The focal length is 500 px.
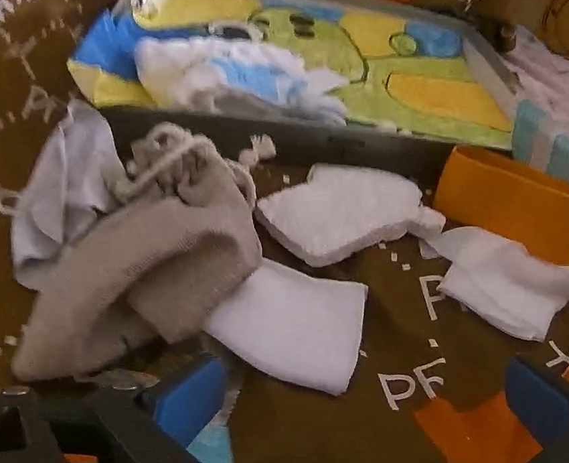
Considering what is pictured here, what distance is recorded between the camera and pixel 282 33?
1.462 ft

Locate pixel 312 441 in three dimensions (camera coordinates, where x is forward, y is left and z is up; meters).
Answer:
(0.177, -0.009, -0.079)

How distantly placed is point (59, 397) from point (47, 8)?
34.5 cm

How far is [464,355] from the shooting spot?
0.22 metres

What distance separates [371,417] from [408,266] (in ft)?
0.32

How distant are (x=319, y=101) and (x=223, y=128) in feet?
0.25

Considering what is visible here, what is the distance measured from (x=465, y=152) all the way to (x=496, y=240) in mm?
63

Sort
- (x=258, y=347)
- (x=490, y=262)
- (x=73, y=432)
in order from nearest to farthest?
(x=73, y=432) → (x=258, y=347) → (x=490, y=262)

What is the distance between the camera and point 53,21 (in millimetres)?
365

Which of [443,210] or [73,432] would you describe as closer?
[73,432]

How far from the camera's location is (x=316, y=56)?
1.398ft

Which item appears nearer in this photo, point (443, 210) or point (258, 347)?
point (258, 347)

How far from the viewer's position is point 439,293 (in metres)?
0.25

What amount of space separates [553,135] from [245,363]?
0.698 feet

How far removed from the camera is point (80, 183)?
228 millimetres

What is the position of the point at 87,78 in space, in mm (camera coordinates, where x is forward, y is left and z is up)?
(276, 121, 91)

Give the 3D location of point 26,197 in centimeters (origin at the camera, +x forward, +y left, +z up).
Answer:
(22.8, 13.1, 1.7)

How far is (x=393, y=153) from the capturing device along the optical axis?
12.13 inches

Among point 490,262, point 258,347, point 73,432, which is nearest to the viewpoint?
point 73,432

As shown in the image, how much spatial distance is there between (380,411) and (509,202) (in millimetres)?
140

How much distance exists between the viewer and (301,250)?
0.797 ft

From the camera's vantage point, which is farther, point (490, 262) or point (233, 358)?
point (490, 262)

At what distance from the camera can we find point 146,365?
189mm
